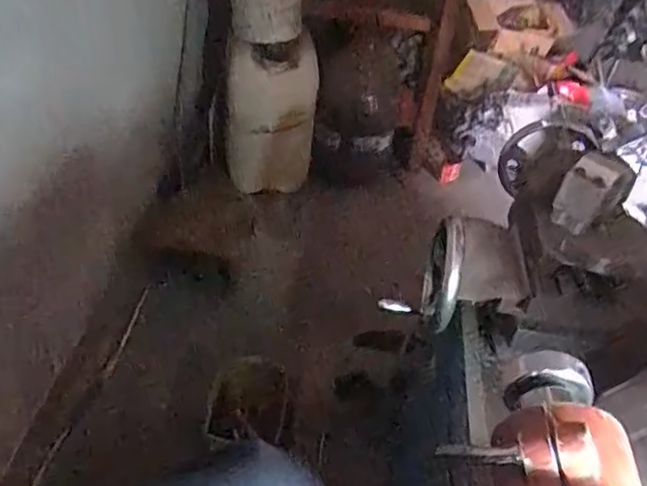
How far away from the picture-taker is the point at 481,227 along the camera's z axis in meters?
0.771

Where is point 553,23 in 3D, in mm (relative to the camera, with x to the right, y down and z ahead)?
(936, -892, 2541)

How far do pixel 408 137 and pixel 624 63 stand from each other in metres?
1.115

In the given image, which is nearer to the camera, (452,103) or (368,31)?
(368,31)

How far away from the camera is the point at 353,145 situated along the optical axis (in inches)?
81.08

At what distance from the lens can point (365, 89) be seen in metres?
1.979

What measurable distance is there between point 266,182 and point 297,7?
0.552 m

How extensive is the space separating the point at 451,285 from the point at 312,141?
139.5 centimetres

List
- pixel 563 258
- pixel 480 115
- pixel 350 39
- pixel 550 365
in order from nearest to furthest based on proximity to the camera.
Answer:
pixel 550 365 → pixel 563 258 → pixel 350 39 → pixel 480 115

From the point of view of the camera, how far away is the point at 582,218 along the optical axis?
0.641 metres

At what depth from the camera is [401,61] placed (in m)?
2.010

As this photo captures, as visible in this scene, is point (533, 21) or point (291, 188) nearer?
point (291, 188)

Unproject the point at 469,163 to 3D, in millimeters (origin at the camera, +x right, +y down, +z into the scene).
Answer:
(506, -276, 2171)

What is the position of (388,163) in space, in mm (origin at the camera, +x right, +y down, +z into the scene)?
(220, -269, 2115)

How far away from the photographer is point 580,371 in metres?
0.424

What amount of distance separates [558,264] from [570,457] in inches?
14.38

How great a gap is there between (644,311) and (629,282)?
0.148 feet

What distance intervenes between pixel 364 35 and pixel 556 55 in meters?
1.109

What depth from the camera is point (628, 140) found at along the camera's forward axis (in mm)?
1830

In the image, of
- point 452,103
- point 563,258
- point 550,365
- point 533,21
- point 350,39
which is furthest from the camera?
point 533,21

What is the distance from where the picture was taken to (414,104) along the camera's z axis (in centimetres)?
204.2

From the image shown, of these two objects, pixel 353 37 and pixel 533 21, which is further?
pixel 533 21

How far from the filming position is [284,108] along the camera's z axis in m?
1.907
